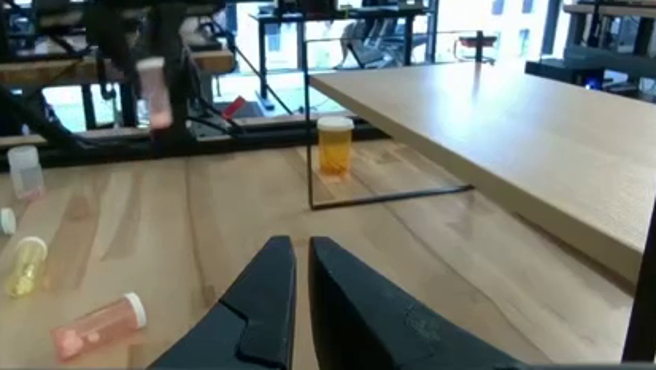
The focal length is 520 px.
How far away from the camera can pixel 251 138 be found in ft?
2.449

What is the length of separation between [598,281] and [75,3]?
49.8 centimetres

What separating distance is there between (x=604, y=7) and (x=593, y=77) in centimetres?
50.6

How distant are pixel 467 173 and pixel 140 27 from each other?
327 mm

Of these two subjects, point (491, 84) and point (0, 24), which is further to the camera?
point (0, 24)

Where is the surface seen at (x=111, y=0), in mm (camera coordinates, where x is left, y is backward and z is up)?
(191, -429, 163)

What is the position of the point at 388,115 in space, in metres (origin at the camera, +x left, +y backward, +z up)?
(-0.041, -0.372, 0.050)

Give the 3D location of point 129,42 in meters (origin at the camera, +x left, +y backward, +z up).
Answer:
(0.180, -0.443, 0.130)

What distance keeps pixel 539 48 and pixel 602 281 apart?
4600 mm

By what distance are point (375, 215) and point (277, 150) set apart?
0.244 metres

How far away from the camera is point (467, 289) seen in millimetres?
428

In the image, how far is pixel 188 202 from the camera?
0.574 meters

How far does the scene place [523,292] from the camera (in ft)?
1.398

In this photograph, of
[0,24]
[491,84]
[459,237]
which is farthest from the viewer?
[0,24]

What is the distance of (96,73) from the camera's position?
1.571 m

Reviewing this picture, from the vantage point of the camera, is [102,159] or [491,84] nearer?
[491,84]

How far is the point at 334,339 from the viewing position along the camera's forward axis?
0.276 feet

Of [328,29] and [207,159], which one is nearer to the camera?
[207,159]

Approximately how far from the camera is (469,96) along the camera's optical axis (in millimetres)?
427

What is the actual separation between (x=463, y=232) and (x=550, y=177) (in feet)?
0.879

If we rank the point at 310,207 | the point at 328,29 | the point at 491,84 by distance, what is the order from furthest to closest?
the point at 328,29
the point at 310,207
the point at 491,84

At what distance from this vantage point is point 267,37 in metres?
4.232

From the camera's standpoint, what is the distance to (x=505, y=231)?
52.5 cm
